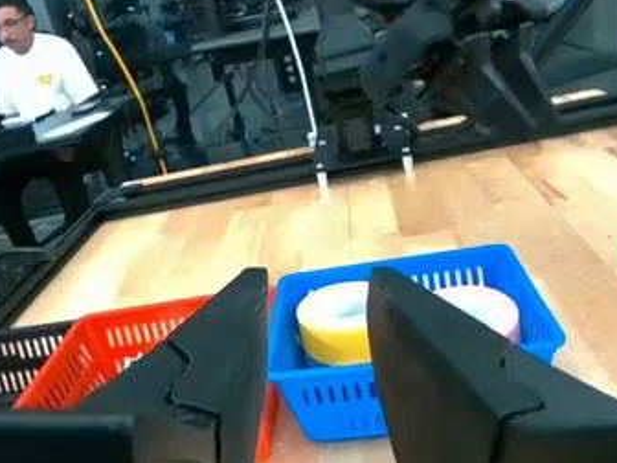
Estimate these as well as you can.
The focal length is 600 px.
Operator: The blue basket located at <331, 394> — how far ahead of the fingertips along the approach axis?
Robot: 16.1 cm more.
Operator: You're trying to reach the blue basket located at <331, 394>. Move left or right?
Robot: Looks like right.
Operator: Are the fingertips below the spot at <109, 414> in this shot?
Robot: No.
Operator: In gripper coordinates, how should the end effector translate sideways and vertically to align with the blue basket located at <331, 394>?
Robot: Move 2.6 cm to the right and 15.2 cm down.
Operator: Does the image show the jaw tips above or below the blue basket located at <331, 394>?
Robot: The jaw tips appear above the blue basket located at <331, 394> in the image.
